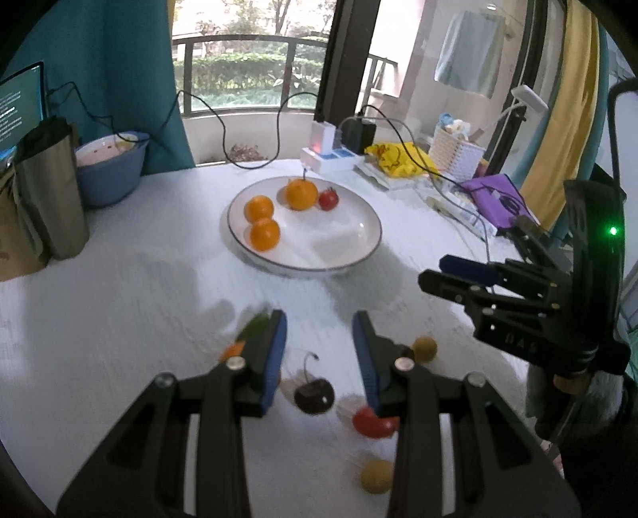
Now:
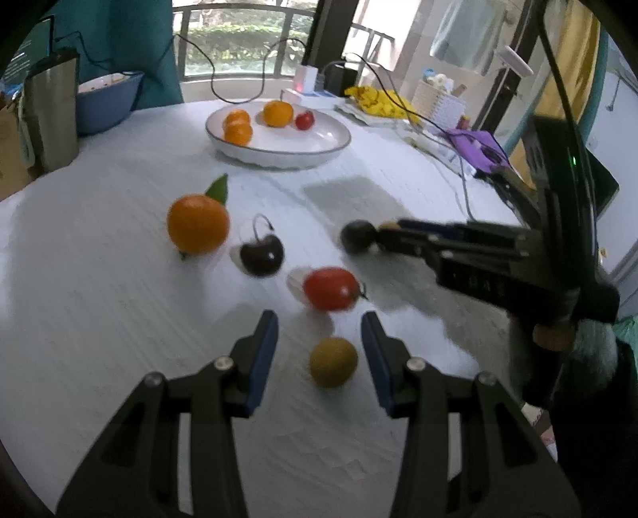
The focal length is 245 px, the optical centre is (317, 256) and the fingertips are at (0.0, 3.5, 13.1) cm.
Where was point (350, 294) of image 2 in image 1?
[392, 426]
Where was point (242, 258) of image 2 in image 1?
[296, 399]
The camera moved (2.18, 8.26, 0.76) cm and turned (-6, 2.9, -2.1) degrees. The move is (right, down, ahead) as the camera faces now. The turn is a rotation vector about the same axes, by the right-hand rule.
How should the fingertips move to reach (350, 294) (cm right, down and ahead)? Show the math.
Same point in image 1: (392, 426)
Lens distortion: too large to triangulate
Estimated depth ≈ 13.8 cm
Right of the camera = (x - centre x) × depth / focal length = (350 - 317) × 13.8 / 245 = 1.9 cm
Down from the camera = (y - centre y) × depth / focal length = (294 - 256) × 13.8 / 245 = 2.1 cm
Offset = (right, down, depth) - fingertips = (1.9, 2.1, 13.8) - (0.0, 3.5, 13.1) = (1.9, -1.4, 0.7) cm
If I closed now, would that point be between the fingertips? maybe
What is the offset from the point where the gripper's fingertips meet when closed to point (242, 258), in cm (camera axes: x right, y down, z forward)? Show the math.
Same point in image 1: (296, 399)
Lens distortion: too large to triangulate
Estimated depth ≈ 14.4 cm
Right of the camera = (x - centre x) × depth / focal length = (242 - 317) × 14.4 / 245 = -4.4 cm
Down from the camera = (y - centre y) × depth / focal length = (258 - 256) × 14.4 / 245 = 0.1 cm
Offset = (right, down, depth) - fingertips = (-4.4, 0.1, 14.4) - (0.0, 3.5, 13.1) = (-4.4, -3.4, 1.3) cm
If I closed now, would that point be between the fingertips? no
